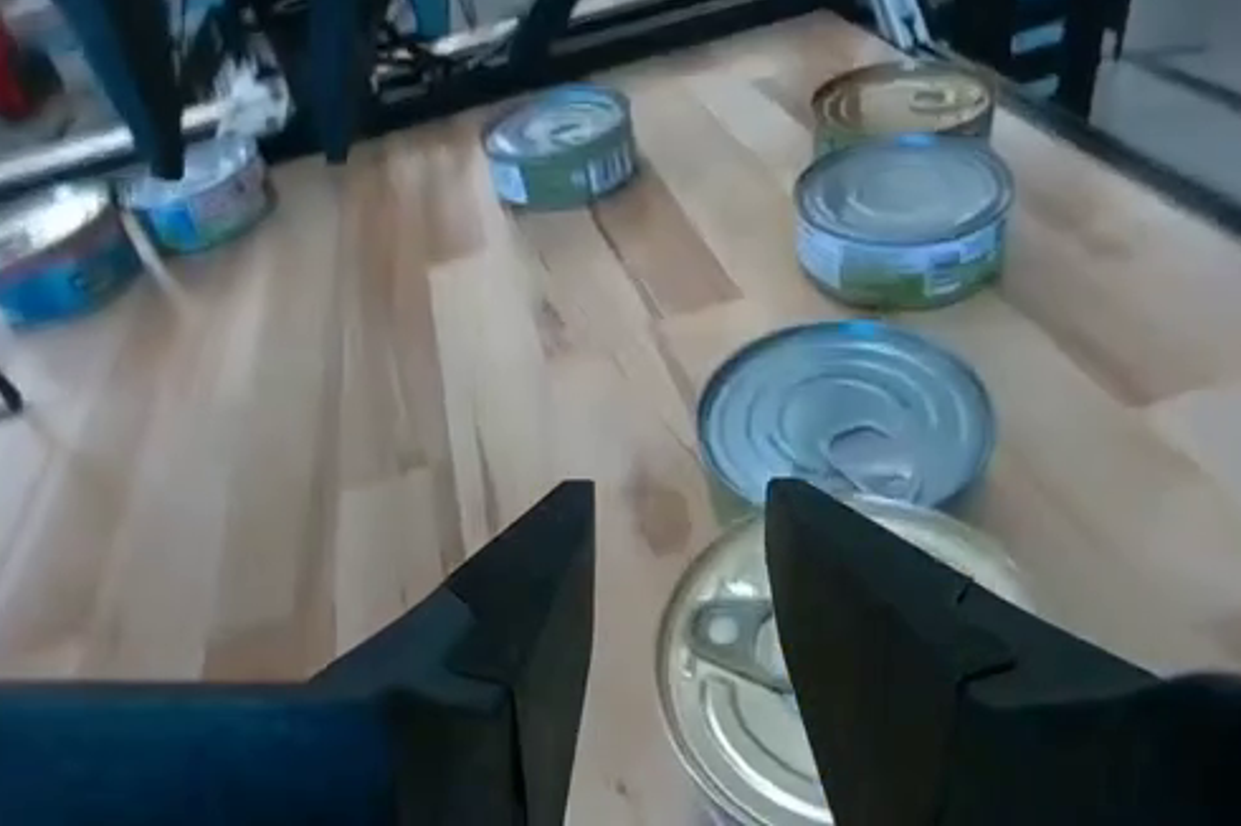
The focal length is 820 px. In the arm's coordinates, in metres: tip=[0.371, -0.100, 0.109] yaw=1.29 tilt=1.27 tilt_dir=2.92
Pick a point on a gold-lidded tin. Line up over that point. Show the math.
Gold-lidded tin: pixel (718, 695)
Going straight down, the gripper lands at: (753, 800)
Offset right in the image ~ -0.004 m
Offset up in the image ~ 0.023 m
Image right, in the arm's axes = (cos(yaw), sin(yaw)) = (cos(1.29), sin(1.29)) = (0.277, 0.961)
Image up, in the arm's axes = (-sin(yaw), cos(yaw)) = (-0.961, 0.277)
Move = offset right * image right + offset up * image up = -0.004 * (0.277, 0.961) + 0.023 * (-0.961, 0.277) = (-0.023, 0.003) m
Target = tip + move = (0.371, -0.100) + (-0.023, 0.003) = (0.348, -0.097) m
Distance to move = sqrt((-0.023)**2 + 0.003**2) = 0.023 m
Lined up to begin with (within 0.02 m)? 0.023 >= 0.02, so no
